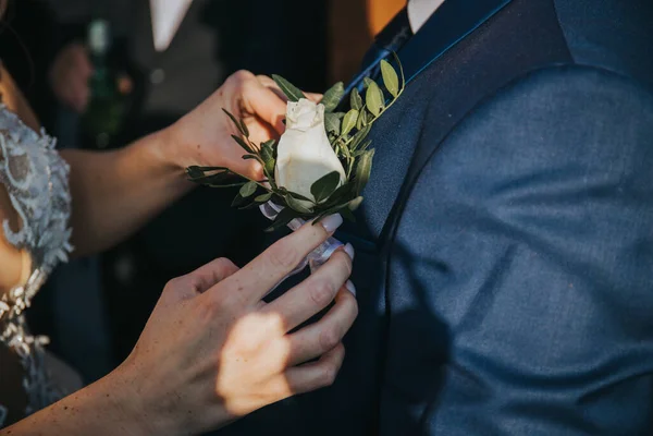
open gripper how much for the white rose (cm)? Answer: 3.5
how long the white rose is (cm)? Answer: 6.5
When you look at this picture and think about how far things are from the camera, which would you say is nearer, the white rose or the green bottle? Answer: white rose
